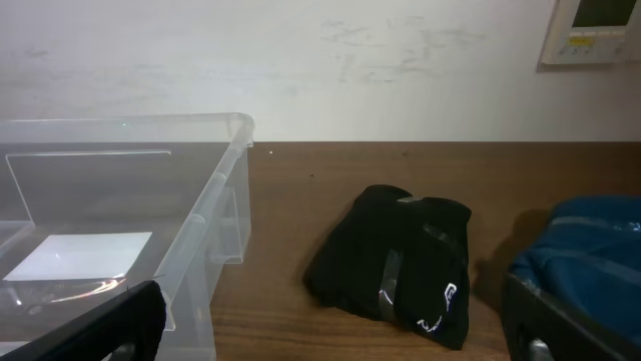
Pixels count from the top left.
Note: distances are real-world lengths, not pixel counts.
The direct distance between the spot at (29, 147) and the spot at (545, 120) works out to 31 in.
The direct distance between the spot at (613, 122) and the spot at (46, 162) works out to 36 in.
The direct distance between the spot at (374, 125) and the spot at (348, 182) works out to 7 in.
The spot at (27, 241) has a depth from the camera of 15 in.
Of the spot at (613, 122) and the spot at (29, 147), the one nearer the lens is the spot at (29, 147).
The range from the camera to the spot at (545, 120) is 24 in.
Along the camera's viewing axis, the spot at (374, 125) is 24 in out.
